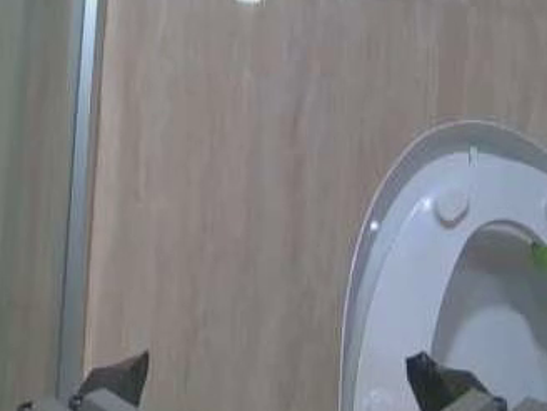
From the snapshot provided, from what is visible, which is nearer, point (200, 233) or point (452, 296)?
point (452, 296)

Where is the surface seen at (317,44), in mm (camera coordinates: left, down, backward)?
(-72, -215, -963)

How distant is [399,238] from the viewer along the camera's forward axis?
25.23 inches

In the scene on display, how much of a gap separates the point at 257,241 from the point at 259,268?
0.035 meters

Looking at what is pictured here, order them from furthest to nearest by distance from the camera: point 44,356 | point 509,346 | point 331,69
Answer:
1. point 331,69
2. point 44,356
3. point 509,346

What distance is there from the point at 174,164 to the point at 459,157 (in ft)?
1.581

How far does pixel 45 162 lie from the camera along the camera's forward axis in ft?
2.826

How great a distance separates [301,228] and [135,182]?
11.67 inches

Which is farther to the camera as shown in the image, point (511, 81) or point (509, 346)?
point (511, 81)

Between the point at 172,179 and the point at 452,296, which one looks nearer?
the point at 452,296

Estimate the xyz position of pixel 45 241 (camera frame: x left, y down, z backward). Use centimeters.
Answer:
(37.6, 4.4, -86.7)

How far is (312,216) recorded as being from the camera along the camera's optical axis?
956mm

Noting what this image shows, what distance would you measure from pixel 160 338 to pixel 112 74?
358mm

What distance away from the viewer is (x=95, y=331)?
3.067 ft

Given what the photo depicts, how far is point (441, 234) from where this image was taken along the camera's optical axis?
0.639 m

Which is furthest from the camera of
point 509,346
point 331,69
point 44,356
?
point 331,69

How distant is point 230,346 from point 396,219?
1.310ft

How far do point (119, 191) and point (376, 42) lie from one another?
0.497 meters

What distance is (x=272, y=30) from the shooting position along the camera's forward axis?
95.9 centimetres

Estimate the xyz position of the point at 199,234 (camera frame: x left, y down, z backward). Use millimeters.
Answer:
(136, 38, -946)

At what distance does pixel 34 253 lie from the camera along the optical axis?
0.849 m

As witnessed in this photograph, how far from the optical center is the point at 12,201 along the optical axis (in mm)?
754

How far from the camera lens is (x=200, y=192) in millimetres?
948
